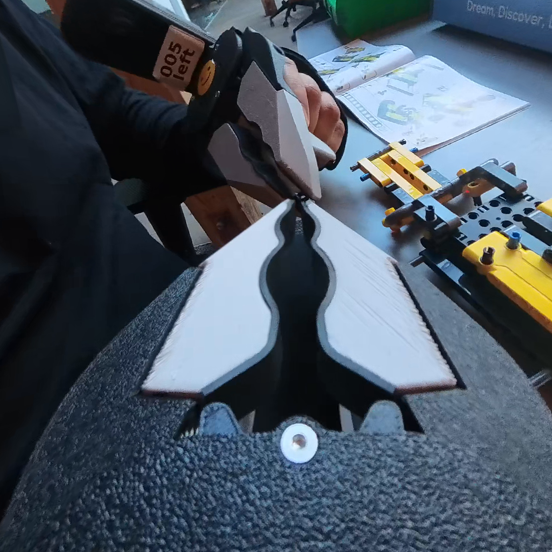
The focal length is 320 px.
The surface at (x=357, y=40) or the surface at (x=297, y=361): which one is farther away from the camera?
The surface at (x=357, y=40)
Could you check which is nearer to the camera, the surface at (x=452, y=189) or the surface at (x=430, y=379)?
The surface at (x=430, y=379)
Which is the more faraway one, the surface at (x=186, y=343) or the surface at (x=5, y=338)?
The surface at (x=5, y=338)
